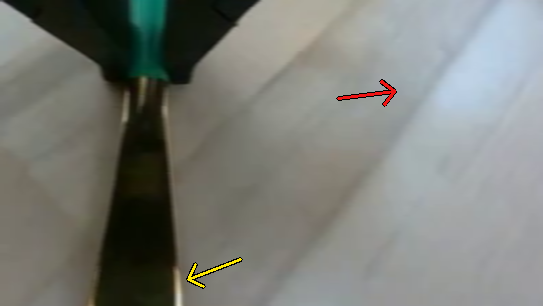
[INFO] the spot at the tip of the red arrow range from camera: 108 millimetres
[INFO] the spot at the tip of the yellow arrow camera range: 78 millimetres
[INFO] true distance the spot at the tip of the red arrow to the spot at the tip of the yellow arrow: 64 millimetres
